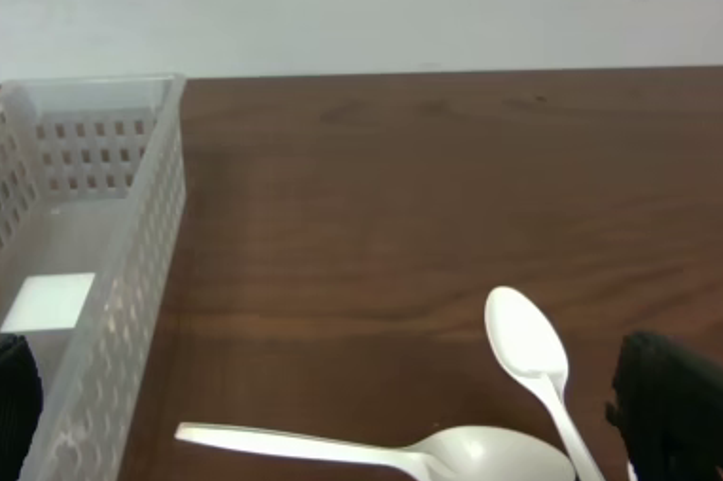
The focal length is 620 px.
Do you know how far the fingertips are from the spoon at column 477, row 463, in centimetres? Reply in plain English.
From the fingertips, the distance to the spoon at column 477, row 463 comes to 19.8 cm.
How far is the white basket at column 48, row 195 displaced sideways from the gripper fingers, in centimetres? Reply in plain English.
The side-to-side move that centers the gripper on the white basket is 18.9 cm to the left.
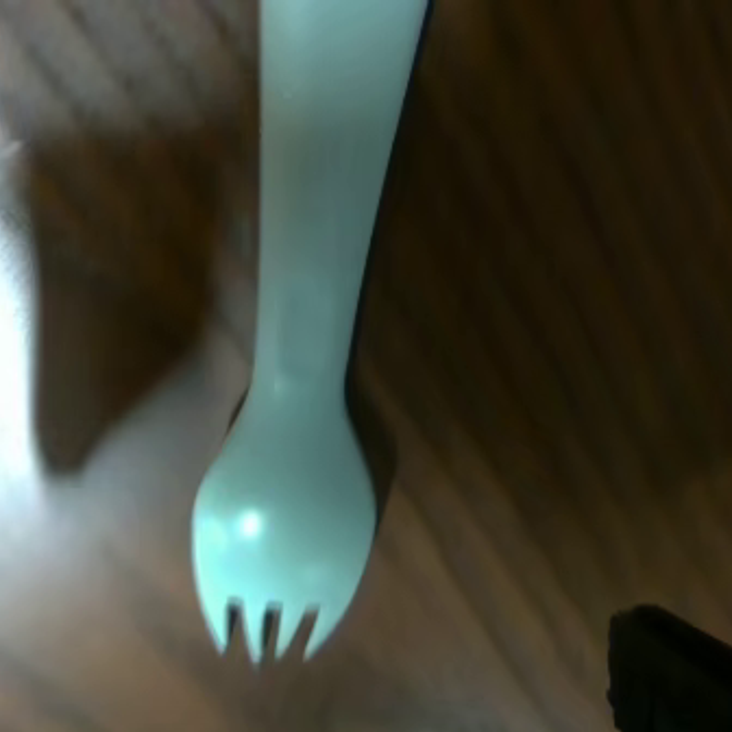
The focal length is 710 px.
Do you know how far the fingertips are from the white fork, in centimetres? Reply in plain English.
From the fingertips, the distance to the white fork comes to 2.0 cm.
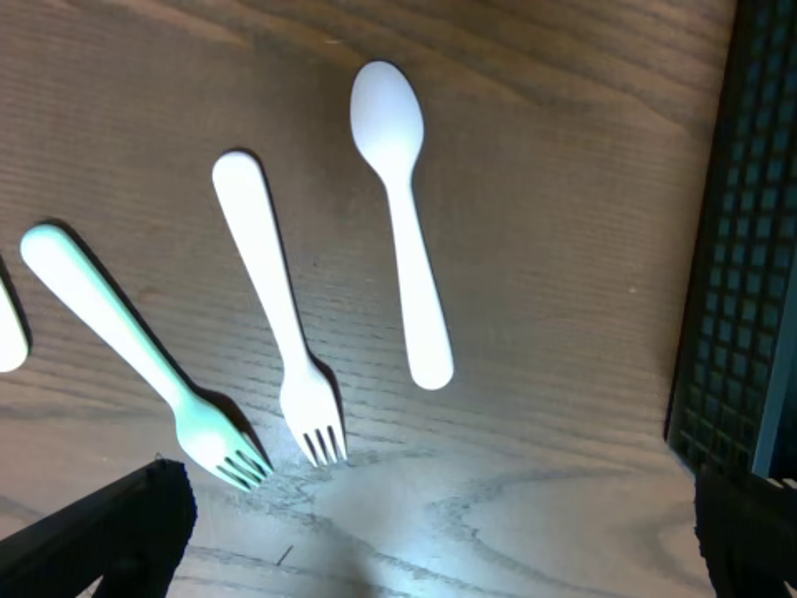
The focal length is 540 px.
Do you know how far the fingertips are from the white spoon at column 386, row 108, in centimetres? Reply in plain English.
From the fingertips, the distance to the white spoon at column 386, row 108 comes to 20.2 cm.
